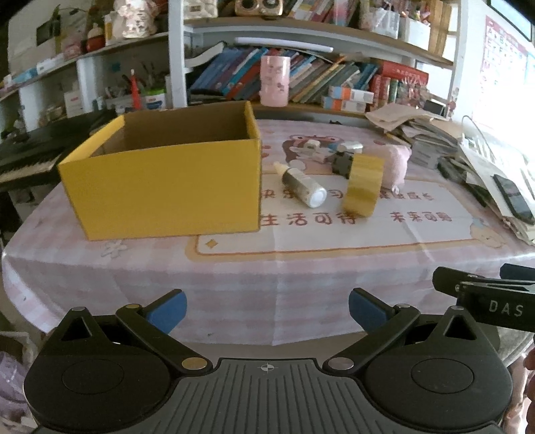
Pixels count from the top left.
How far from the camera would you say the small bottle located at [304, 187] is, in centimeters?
Roughly 34.8 cm
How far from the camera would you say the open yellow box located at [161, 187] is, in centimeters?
Roughly 26.1 cm
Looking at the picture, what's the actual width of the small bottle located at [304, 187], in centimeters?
Roughly 3.4 cm
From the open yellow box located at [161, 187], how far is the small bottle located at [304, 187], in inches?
Roughly 7.6 in
